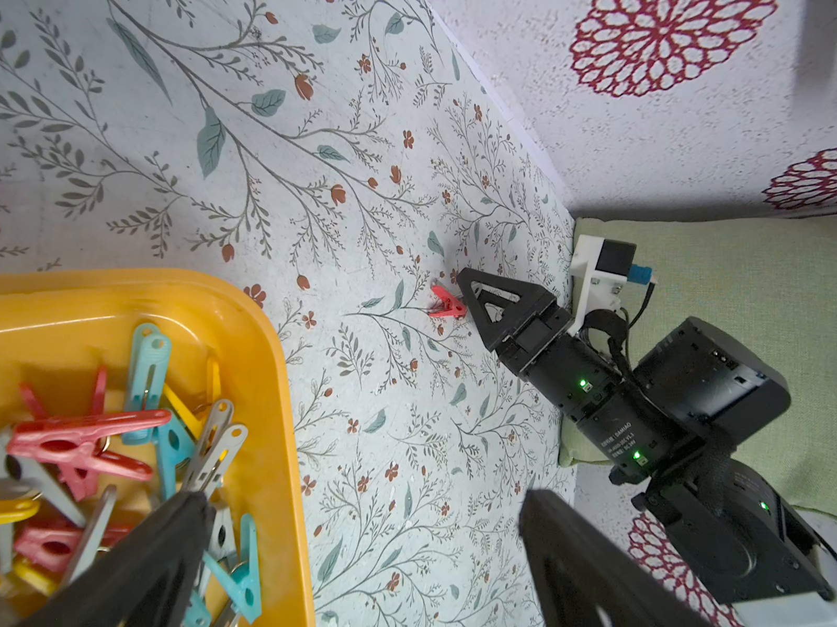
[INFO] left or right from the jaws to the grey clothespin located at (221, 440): Left.
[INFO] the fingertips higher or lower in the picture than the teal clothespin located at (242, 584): Higher.
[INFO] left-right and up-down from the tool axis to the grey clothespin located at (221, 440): Left: 7.8 centimeters; down: 5.0 centimeters.
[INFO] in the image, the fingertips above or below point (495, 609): Above.
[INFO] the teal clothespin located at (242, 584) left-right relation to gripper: Left.
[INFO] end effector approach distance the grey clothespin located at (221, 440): 7.1 centimeters.
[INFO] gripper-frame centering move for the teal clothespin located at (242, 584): Left: 7.4 centimeters; down: 13.3 centimeters.
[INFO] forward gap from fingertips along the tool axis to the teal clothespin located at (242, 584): 5.0 centimeters.
